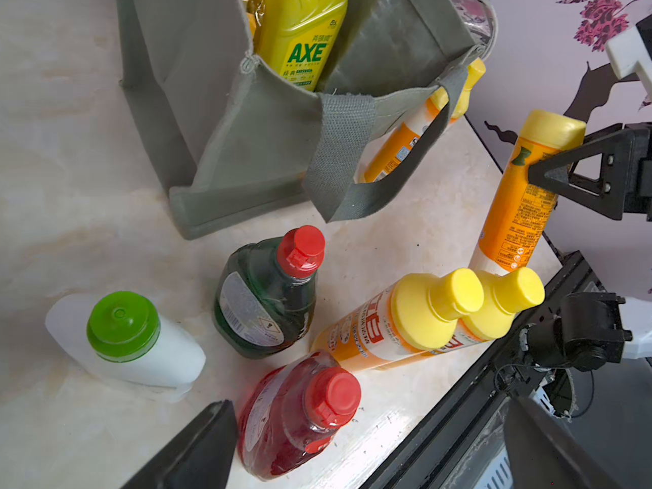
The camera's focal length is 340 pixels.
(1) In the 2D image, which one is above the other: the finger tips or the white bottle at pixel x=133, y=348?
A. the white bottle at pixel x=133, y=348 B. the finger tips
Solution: A.
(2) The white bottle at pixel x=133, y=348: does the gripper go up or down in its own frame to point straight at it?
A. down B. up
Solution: A.
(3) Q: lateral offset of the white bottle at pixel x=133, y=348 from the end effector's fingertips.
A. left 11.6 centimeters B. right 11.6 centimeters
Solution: A.
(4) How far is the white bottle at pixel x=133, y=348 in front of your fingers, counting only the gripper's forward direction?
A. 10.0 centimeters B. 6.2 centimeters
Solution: B.
